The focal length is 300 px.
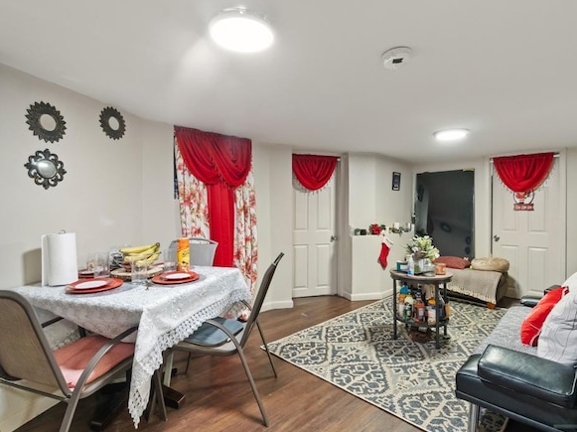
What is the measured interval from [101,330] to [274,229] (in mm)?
2477

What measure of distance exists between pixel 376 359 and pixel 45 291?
97.6 inches

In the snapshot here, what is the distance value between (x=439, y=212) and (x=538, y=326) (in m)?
3.38

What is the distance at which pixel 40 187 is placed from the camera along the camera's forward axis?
2.06 meters

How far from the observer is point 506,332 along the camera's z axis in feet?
7.22

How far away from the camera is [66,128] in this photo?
2.23m

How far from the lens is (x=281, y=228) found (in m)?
4.03

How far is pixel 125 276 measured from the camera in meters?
2.08

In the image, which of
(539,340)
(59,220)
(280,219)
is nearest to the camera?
(539,340)

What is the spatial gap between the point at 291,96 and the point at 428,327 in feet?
7.88

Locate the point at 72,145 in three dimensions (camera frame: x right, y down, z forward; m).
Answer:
(-1.58, -0.52, 2.27)

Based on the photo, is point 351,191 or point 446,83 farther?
point 351,191

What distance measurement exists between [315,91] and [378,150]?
93.2 inches

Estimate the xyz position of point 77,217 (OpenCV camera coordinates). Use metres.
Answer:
(-1.55, 0.01, 2.29)

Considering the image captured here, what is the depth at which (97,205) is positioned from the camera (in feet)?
8.02

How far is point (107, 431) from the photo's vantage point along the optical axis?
1843 mm

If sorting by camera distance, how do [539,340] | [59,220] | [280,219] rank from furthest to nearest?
[280,219] → [59,220] → [539,340]

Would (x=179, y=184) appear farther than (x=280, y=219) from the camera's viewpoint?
No

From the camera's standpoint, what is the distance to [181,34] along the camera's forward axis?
151 cm

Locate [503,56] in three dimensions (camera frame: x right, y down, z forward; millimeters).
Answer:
(1196, -890, 1644)

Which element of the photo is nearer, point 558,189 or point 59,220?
point 59,220

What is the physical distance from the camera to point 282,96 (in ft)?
7.52

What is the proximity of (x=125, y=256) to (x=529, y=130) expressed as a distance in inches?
159
